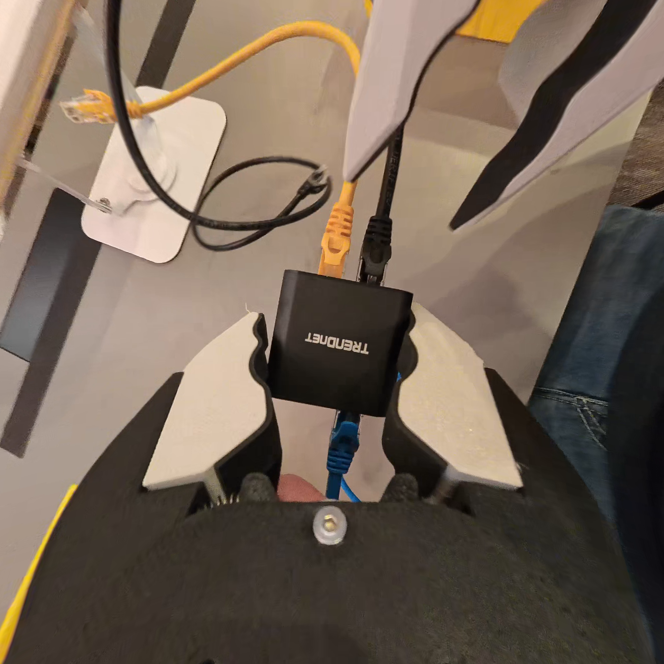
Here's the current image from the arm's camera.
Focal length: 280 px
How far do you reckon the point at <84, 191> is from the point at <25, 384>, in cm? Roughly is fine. Around 29cm, point to point.
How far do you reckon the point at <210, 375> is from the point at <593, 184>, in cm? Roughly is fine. Around 40cm, point to point.
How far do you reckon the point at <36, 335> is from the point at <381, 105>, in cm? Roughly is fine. Around 56cm, point to point.
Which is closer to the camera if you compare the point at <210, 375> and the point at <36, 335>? The point at <210, 375>, it seems.
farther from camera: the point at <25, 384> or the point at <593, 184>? Farther: the point at <25, 384>
